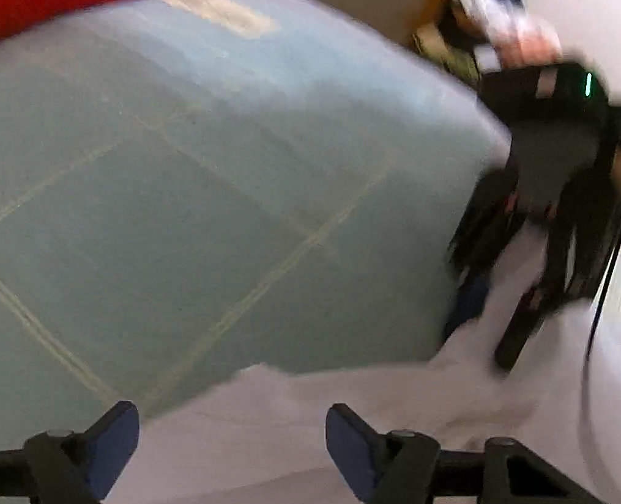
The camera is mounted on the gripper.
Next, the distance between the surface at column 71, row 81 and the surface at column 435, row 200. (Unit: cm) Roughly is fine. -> 31 centimetres.
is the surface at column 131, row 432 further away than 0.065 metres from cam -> Yep.
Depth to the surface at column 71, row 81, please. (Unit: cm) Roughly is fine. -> 32 centimetres.
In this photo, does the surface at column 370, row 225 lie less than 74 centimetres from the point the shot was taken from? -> Yep.
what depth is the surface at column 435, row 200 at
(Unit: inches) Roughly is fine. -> 14 inches.
